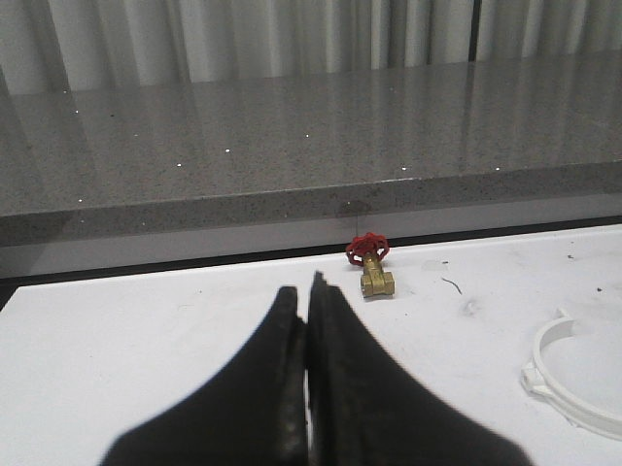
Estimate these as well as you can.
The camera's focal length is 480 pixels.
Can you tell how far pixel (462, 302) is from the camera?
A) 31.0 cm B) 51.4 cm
B
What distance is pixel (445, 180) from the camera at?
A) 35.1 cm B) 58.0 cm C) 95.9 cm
B
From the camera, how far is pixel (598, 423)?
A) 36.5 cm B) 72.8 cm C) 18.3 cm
A
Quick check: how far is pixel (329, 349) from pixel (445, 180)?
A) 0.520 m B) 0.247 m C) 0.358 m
A
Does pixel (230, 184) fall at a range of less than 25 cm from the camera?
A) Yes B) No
B
